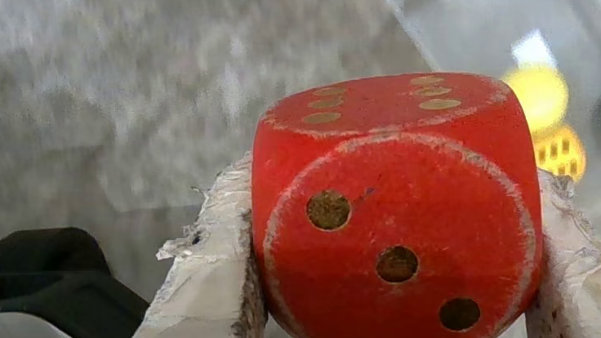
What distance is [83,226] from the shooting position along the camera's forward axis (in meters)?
0.586

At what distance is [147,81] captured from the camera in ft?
1.814

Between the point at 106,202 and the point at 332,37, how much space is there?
29.6 cm

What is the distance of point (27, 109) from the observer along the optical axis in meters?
0.576

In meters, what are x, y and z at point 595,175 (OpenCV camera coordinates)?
(0.298, 0.006, 0.505)

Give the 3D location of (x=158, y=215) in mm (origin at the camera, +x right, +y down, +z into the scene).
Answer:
(-150, 50, 572)

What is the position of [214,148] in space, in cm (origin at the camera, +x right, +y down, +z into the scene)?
(-8.8, -2.1, 55.3)

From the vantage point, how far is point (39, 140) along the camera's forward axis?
0.579 metres

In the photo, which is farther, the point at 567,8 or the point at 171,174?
the point at 171,174

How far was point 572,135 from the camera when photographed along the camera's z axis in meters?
0.453

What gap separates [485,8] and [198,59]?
0.934ft

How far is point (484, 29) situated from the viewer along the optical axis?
49.9cm

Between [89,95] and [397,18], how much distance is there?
1.055 ft

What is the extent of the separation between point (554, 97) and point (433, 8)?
144mm

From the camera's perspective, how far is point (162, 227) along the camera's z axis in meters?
0.574

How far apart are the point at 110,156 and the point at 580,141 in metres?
0.481

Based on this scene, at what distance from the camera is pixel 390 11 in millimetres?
510

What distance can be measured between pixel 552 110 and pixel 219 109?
0.318m

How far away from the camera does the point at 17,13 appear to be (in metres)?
0.562
